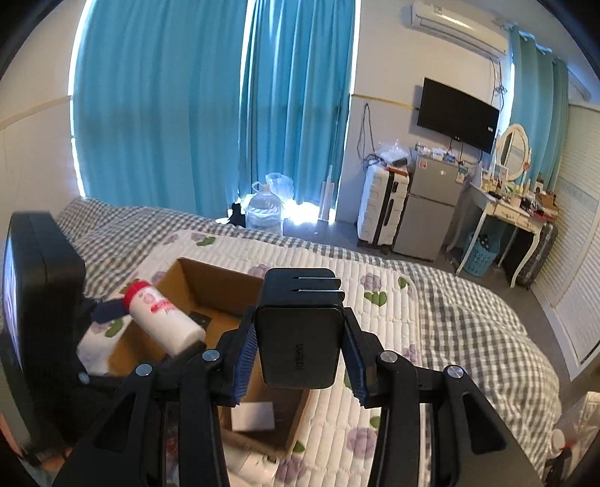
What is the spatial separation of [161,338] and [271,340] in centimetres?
9.9

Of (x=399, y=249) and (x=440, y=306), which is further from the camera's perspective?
(x=399, y=249)

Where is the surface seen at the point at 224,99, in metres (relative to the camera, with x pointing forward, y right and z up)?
(1.470, -0.590, 1.200)

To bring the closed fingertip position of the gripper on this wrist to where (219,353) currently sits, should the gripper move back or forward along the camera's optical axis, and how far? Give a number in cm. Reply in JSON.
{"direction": "back", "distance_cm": 5.4}

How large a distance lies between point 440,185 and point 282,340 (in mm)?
1707

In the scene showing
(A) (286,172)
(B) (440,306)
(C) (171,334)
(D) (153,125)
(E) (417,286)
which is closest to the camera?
(C) (171,334)

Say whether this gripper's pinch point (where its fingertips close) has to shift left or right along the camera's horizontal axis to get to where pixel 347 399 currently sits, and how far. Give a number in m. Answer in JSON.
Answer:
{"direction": "right", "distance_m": 0.064}

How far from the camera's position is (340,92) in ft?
5.312

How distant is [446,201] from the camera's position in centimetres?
142.5

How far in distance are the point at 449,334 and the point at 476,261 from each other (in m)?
1.652

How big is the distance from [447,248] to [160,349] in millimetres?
2208

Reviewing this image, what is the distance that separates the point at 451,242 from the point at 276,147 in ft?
6.138

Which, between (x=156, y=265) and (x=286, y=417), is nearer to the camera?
(x=286, y=417)

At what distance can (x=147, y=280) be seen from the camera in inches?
14.67

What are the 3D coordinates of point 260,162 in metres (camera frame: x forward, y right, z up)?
(2.102, -0.379, 0.861)

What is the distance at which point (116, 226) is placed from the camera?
0.463 meters

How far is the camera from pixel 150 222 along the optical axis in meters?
0.504

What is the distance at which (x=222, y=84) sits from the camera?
1361 millimetres

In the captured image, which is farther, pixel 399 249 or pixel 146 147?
pixel 399 249

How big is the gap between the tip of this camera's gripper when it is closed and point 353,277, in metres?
0.316

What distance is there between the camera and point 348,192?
6.592ft

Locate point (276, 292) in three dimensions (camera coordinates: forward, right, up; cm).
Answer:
(11.0, -1.1, -1.9)

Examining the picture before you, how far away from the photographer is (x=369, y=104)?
154.2cm

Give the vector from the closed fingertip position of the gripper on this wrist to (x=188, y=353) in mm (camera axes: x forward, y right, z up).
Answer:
(12, -80, -36)

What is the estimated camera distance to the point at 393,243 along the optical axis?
1.725 m

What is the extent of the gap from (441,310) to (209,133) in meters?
1.734

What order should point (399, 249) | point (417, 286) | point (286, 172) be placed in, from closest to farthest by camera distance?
point (417, 286) → point (399, 249) → point (286, 172)
